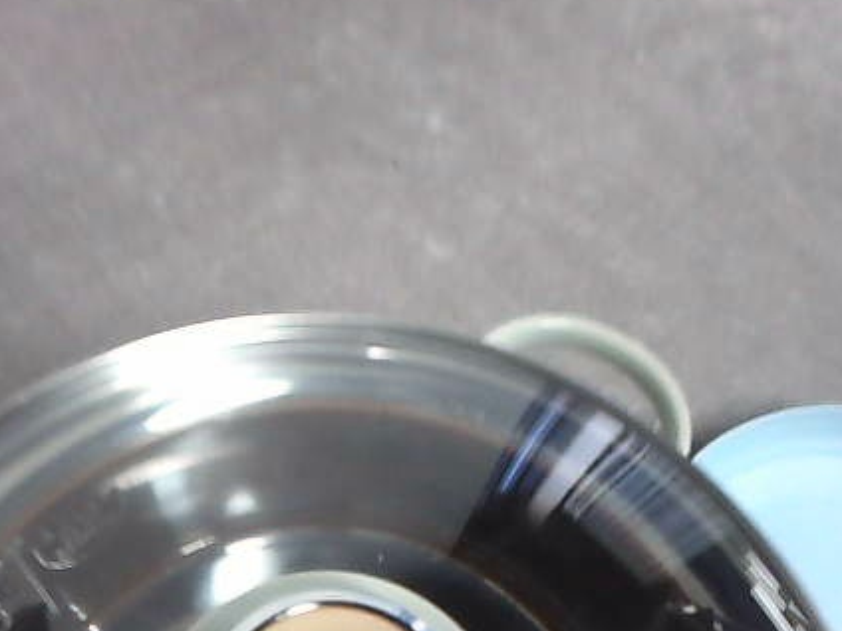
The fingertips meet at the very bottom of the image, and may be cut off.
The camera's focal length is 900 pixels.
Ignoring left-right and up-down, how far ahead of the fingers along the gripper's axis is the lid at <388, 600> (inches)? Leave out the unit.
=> 1.1
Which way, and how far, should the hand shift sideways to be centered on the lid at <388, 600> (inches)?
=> right 0.2
